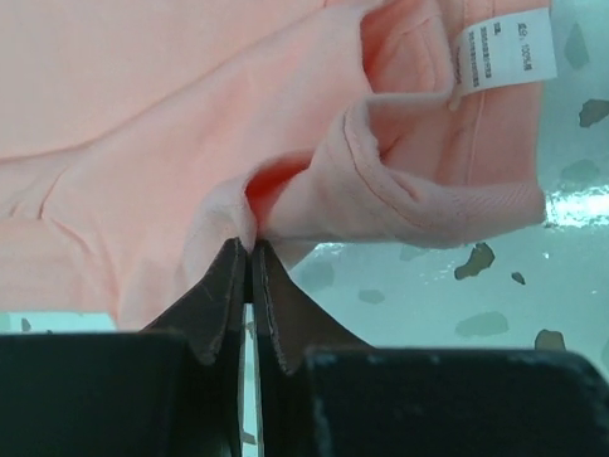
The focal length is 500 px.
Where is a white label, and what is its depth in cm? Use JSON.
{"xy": [505, 49], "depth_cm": 17.0}
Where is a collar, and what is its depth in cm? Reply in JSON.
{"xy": [433, 190], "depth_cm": 14.0}
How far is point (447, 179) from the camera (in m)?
0.186
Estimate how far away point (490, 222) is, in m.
0.149
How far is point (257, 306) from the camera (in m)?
0.095
